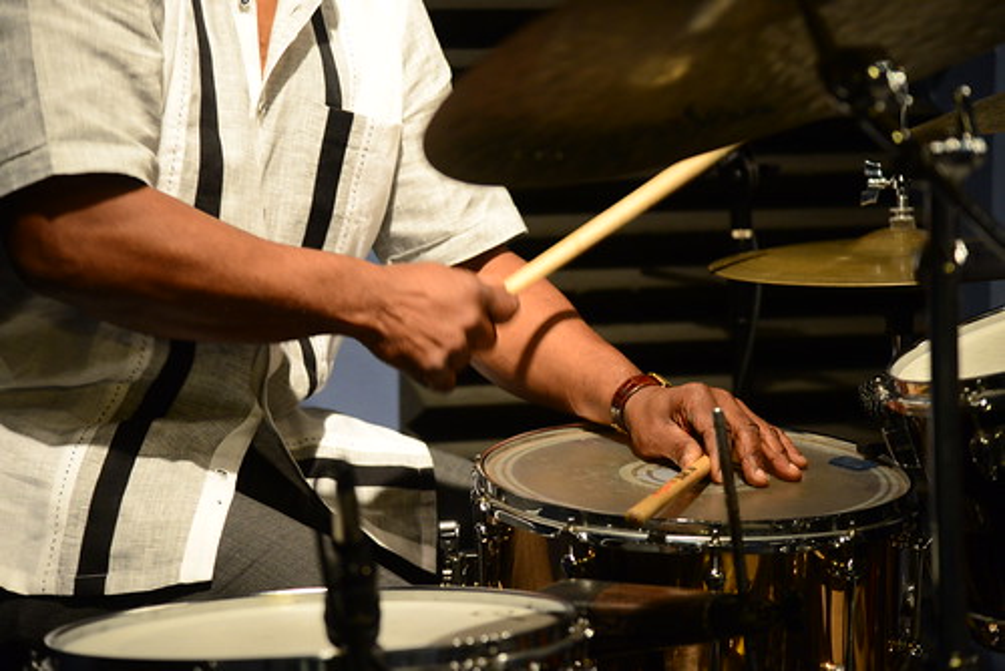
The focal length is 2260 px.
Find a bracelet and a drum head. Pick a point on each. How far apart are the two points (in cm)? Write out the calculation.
Bracelet: pixel (630, 392), depth ≈ 201.6 cm
Drum head: pixel (626, 479), depth ≈ 190.9 cm
Difference in the image plane ≈ 7.1 cm
Depth difference = 201.6 − 190.9 = 10.7 cm
Straight-line distance = √(difference in the image plane² + depth difference²) = √(7.1² + 10.7²) = 12.8 cm
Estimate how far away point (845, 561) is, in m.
1.800
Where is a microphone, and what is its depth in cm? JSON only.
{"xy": [666, 613], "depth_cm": 162.1}
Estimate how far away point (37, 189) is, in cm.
174.3
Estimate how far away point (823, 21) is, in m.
1.543
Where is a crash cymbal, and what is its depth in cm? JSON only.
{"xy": [833, 262], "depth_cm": 251.0}
